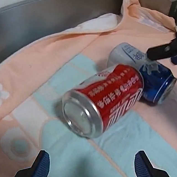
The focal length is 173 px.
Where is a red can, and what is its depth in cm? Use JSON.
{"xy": [105, 100], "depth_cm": 18.4}
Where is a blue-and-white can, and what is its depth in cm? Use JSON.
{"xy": [158, 81], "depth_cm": 23.6}
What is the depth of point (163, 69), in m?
0.240
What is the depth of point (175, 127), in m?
0.252
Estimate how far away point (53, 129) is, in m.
0.222
